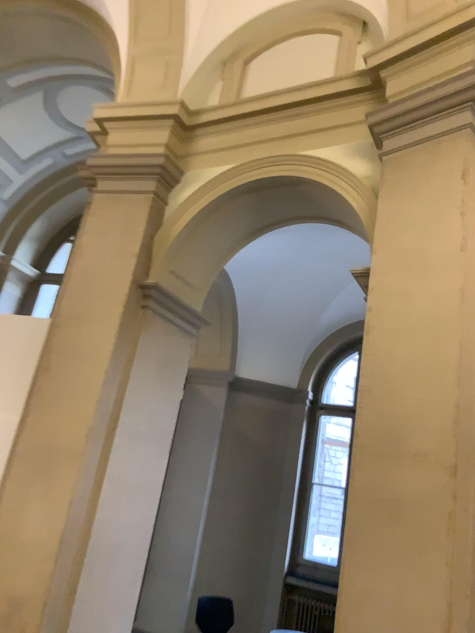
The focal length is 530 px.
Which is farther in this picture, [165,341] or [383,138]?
[165,341]

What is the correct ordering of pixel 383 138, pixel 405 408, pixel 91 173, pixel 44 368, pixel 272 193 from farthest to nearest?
pixel 91 173, pixel 272 193, pixel 44 368, pixel 383 138, pixel 405 408

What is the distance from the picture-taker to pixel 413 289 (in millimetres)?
2857

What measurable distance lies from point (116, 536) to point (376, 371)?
2303 mm

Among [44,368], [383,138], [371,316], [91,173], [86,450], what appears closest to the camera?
[371,316]

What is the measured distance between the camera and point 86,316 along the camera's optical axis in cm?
400

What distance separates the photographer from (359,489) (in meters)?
2.65

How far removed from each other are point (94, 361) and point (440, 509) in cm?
251

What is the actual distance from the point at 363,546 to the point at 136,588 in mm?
2206

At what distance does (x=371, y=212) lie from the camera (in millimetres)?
3404

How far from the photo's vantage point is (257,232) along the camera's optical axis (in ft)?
15.2

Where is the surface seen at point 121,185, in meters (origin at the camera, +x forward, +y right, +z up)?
(4.37, -0.97, 1.07)

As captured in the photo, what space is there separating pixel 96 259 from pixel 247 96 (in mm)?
1801

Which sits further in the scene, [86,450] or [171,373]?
[171,373]

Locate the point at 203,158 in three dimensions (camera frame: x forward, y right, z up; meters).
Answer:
(4.38, -0.30, 1.29)

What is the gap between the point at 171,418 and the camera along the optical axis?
446cm

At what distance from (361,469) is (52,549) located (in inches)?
82.5

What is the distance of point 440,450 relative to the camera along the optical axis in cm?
245

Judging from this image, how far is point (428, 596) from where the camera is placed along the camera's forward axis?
2.28m

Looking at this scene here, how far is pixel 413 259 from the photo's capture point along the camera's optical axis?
2924mm

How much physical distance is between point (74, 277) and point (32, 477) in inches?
59.8

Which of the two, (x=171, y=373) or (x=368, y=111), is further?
(x=171, y=373)

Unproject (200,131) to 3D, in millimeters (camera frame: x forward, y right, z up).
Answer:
(4461, -321, 1547)
